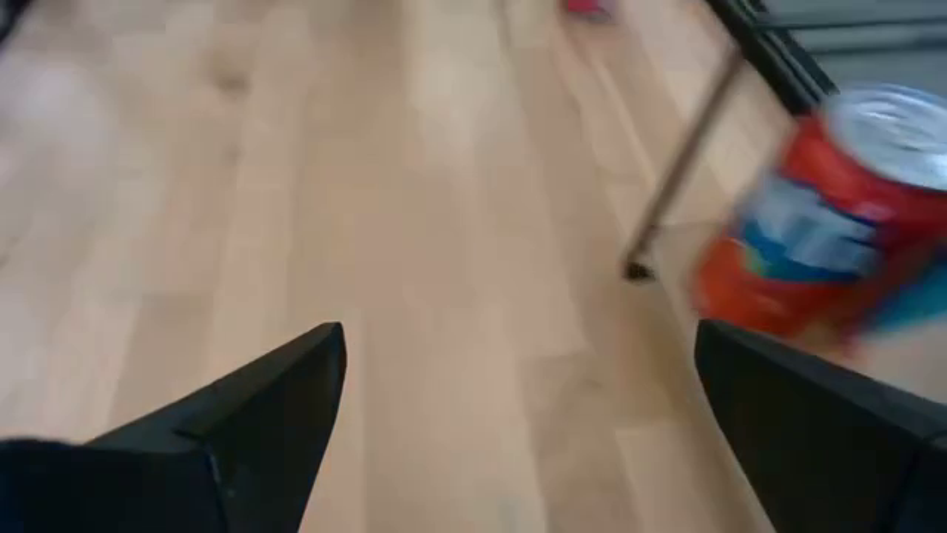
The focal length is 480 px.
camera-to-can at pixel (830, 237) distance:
176 millimetres
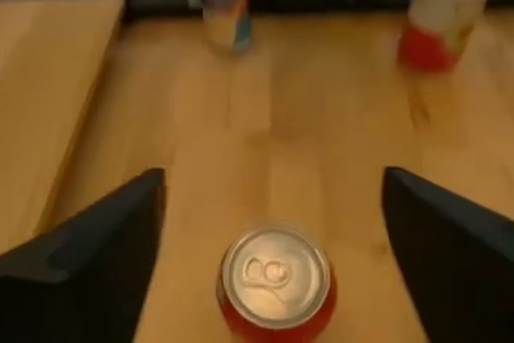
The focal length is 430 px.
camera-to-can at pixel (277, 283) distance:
211 millimetres
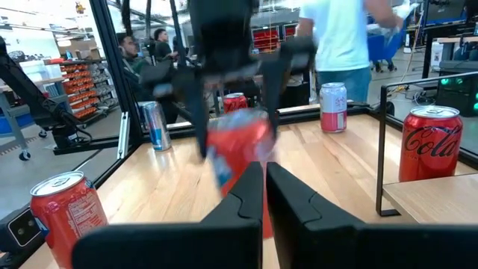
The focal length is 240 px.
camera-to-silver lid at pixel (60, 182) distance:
277 millimetres
